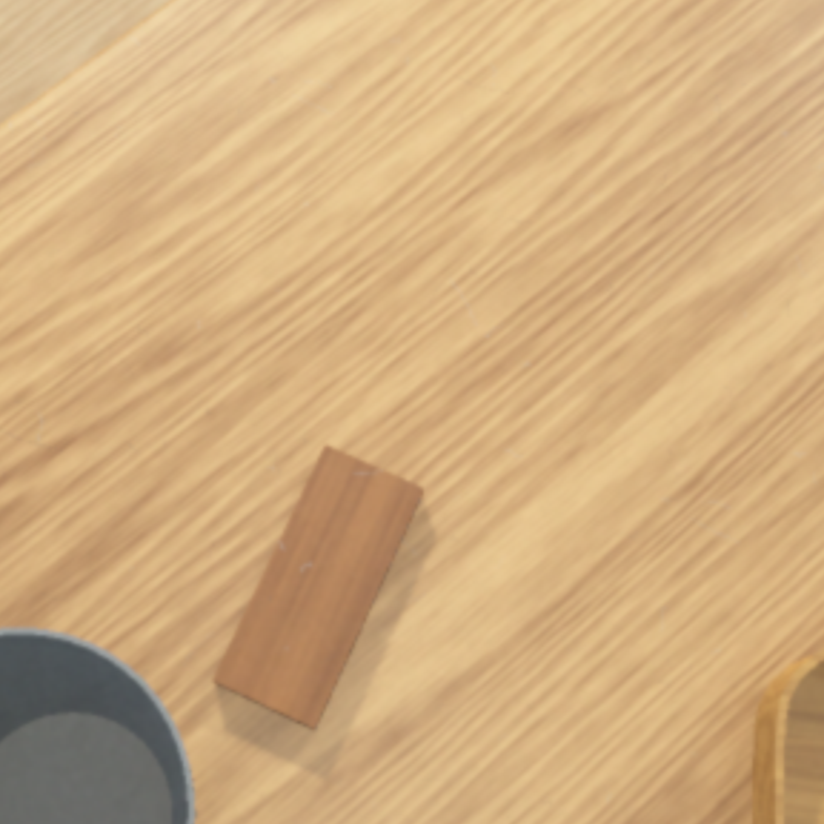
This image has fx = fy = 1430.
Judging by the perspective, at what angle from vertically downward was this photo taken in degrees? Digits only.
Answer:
17
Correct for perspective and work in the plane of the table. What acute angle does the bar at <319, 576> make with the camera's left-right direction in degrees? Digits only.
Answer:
66
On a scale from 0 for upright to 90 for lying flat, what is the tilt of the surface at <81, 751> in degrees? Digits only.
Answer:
90
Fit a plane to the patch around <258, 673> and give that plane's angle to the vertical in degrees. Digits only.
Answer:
90
